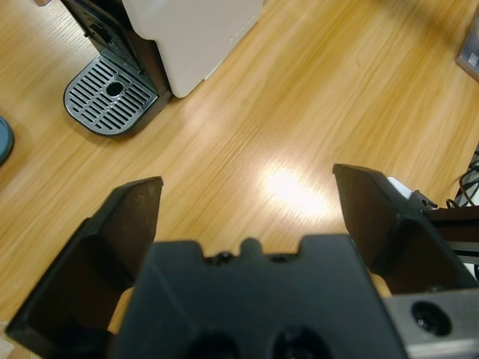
The real-world width of the ribbed metal drip grate at pixel column 107, row 100 is close to 8.1 cm.
Seen from the camera, the ribbed metal drip grate at pixel column 107, row 100 lies at a depth of 24.1 cm.
